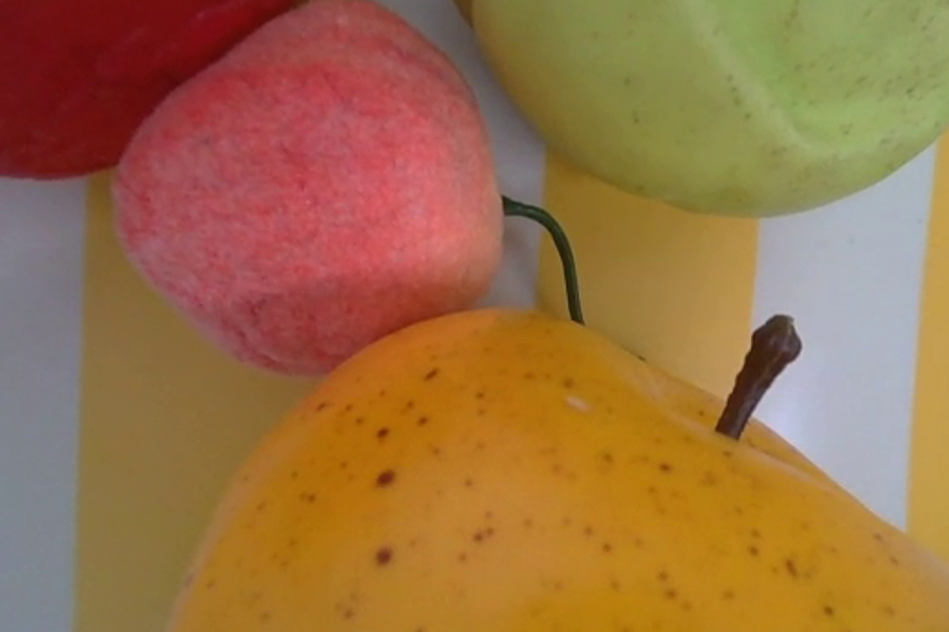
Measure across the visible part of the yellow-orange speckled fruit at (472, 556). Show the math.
Actual size ≈ 6.4 cm
Edge pixels: (198, 556), (927, 556)
Apparent size = 927 - 198 = 729 px
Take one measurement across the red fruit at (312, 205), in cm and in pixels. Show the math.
Actual size ≈ 3.7 cm
Edge pixels: (175, 305), (470, 91)
Apparent size = √((470 - 175)² + (305 - 91)²) = 364 px
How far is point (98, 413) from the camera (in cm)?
10.0
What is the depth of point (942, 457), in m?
0.12
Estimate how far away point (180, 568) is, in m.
0.10
